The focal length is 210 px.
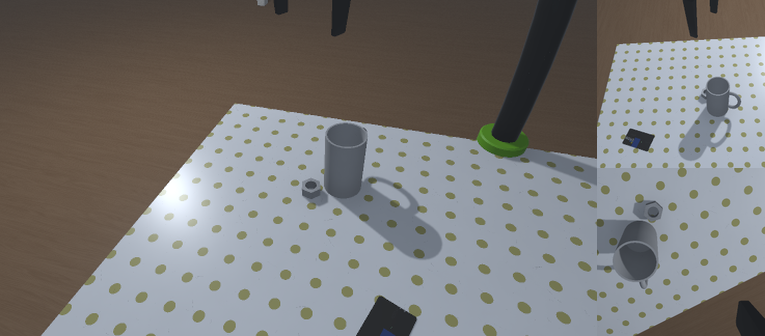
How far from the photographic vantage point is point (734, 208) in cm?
41.5

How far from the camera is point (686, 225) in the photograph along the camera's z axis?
0.416 meters

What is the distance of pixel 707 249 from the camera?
1.451 feet

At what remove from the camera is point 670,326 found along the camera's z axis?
1.333 m

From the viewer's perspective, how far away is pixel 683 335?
1.371m
